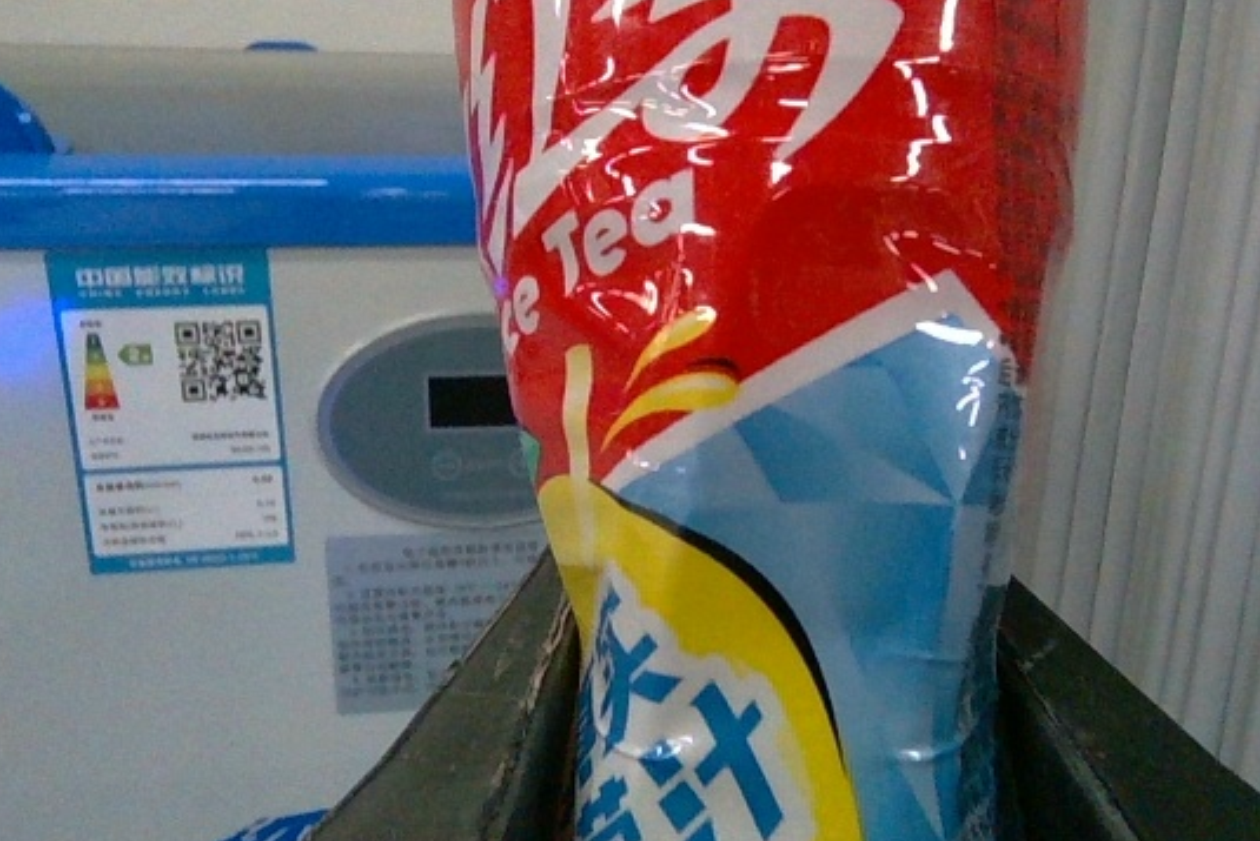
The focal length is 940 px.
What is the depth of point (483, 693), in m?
0.07
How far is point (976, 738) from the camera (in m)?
0.07
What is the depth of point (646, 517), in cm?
6.6
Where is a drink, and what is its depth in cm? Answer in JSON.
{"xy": [773, 361], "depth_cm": 6.6}
